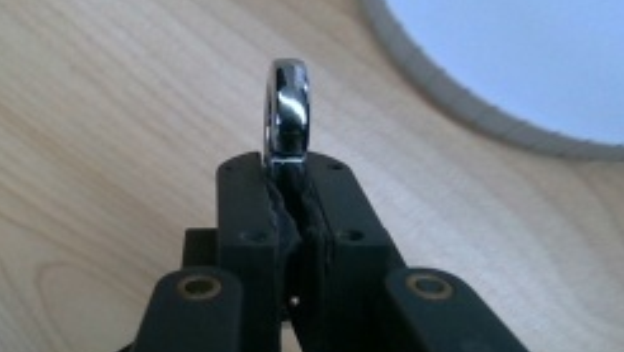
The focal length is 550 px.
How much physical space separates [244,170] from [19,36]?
0.407 ft

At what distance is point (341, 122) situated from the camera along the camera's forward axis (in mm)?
189

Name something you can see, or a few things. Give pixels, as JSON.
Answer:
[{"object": "shiny metal ring", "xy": [287, 112]}]

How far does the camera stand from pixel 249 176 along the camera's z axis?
10.3cm

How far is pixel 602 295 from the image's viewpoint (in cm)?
19.0

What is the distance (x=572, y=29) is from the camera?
7.68 inches

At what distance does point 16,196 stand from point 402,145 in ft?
0.420

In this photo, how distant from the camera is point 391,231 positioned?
18.3 cm

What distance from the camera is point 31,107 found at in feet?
0.570

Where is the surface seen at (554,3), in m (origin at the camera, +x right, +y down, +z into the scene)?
(0.080, -0.058, 0.196)

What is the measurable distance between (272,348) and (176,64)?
0.424 feet

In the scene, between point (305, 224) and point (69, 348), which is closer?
point (305, 224)

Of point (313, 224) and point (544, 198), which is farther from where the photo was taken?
point (544, 198)

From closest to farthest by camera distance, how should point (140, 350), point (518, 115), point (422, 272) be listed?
point (140, 350), point (422, 272), point (518, 115)

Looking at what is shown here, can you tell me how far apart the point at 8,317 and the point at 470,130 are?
0.161m

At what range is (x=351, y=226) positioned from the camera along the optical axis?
0.083m

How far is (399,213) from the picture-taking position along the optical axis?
0.185 meters

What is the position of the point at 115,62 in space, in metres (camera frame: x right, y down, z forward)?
(-0.067, -0.039, 0.182)
